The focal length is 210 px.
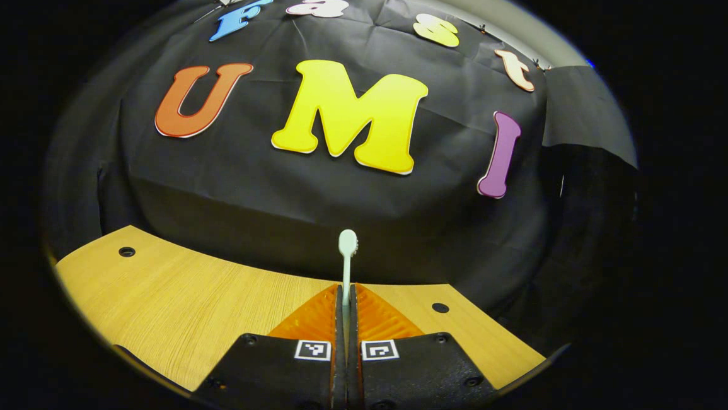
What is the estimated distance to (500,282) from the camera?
56.1 cm

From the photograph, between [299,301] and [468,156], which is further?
[468,156]

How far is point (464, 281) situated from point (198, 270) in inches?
29.37

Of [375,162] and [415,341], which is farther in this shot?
[375,162]

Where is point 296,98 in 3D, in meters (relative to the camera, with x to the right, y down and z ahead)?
(-0.145, -0.270, 0.373)

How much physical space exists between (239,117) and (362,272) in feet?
1.72

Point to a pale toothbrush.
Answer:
(347, 258)

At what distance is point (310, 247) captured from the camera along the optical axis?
44.5 cm

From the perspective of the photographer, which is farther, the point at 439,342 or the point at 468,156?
the point at 468,156

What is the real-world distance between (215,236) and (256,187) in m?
0.18

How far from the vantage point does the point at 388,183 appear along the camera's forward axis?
1.476 feet

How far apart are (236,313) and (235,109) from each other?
0.47 m

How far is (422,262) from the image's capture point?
1.723 feet

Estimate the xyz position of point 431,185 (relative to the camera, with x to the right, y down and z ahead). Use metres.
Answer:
(0.165, -0.054, 0.470)

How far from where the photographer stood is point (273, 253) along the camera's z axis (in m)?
0.43

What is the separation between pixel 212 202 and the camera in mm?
367

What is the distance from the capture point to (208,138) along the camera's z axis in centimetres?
33.8

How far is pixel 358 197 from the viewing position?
443mm
